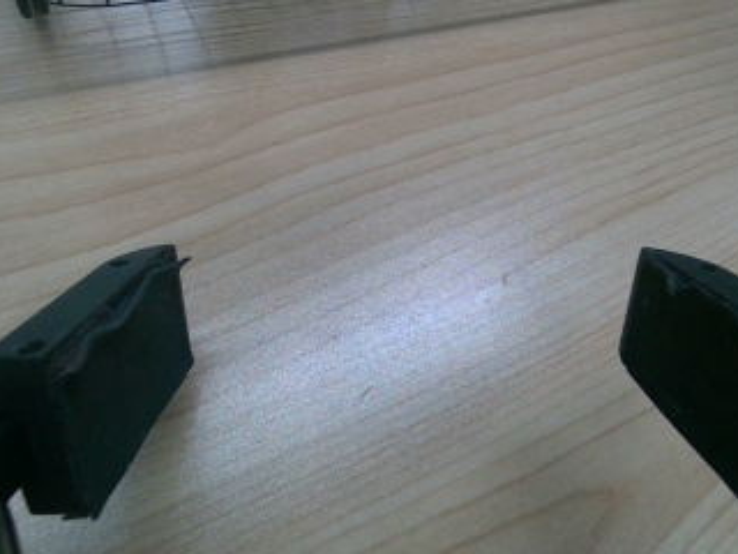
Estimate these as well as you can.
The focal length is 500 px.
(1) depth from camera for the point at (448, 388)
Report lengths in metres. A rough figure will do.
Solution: About 0.11 metres.
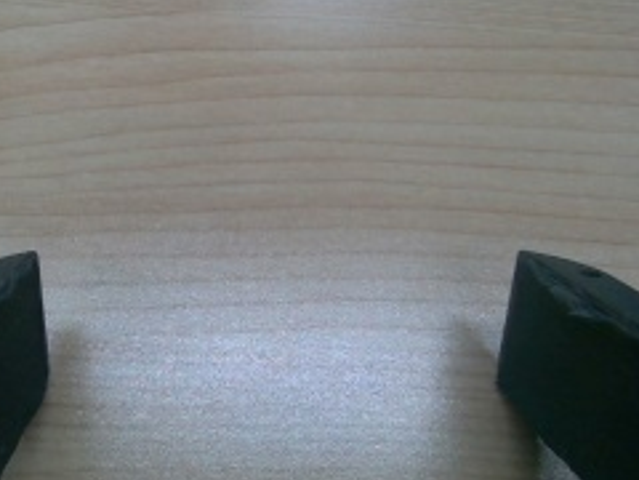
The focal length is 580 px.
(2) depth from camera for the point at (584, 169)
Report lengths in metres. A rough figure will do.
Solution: About 0.14 metres.
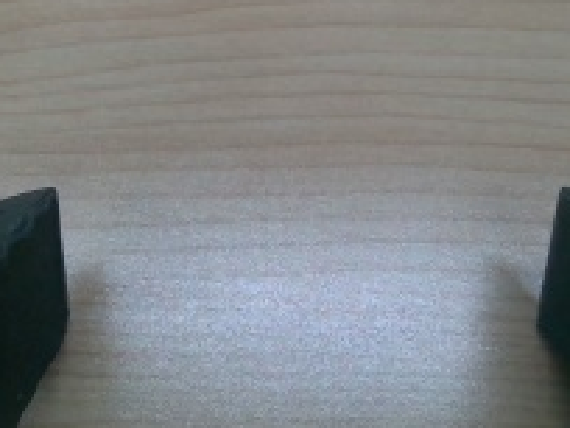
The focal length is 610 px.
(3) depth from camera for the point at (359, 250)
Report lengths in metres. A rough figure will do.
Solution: About 0.12 metres.
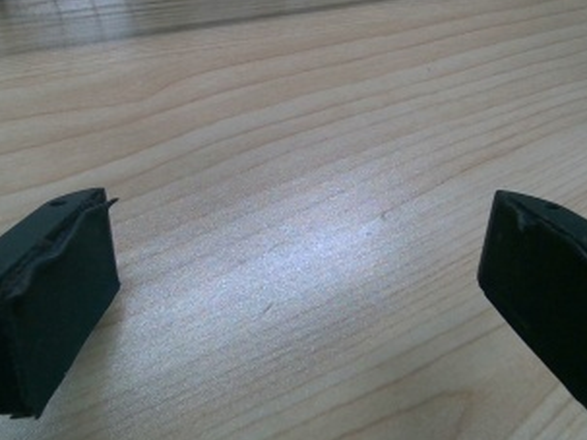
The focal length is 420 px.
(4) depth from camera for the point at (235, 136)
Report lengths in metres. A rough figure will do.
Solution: About 0.14 metres.
